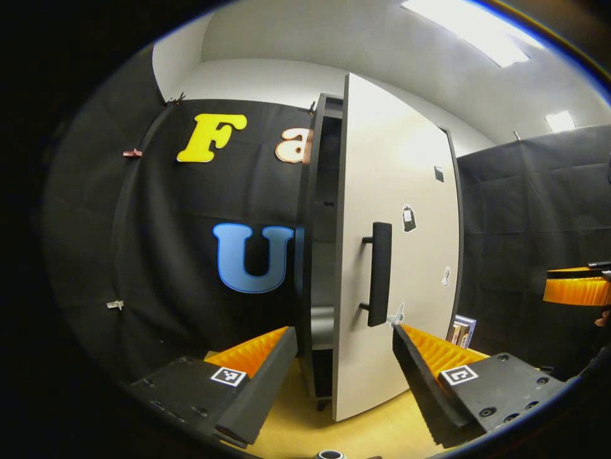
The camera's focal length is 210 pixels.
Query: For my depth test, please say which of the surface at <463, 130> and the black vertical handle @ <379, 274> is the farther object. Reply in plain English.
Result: In this photo, of the surface at <463, 130> and the black vertical handle @ <379, 274>, the more distant one is the surface at <463, 130>.
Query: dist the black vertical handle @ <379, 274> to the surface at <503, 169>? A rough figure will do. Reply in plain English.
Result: The actual distance between the black vertical handle @ <379, 274> and the surface at <503, 169> is close to 1270 millimetres.
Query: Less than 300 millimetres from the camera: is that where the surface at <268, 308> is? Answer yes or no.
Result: no
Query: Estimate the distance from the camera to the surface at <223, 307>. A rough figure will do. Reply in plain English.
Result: The image puts the surface at <223, 307> at a depth of 736 millimetres.
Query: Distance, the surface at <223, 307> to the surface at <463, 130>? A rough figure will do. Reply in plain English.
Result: The distance of the surface at <223, 307> from the surface at <463, 130> is about 2496 millimetres.
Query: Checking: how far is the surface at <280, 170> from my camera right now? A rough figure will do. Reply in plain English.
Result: Looking through the camera, the surface at <280, 170> is about 843 millimetres away.
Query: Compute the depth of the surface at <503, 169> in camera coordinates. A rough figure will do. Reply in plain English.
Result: The distance between the lens and the surface at <503, 169> is 742 millimetres.
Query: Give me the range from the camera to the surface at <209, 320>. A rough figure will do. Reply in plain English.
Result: From the viewpoint of this photo, the surface at <209, 320> is 721 millimetres away.
